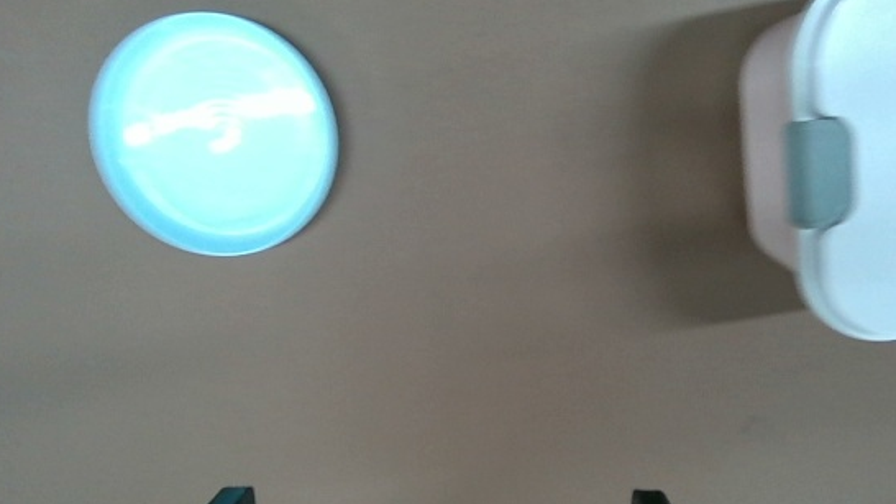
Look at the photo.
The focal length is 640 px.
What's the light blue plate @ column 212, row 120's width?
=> 18.9 centimeters
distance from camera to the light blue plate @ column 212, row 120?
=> 50.0 centimeters
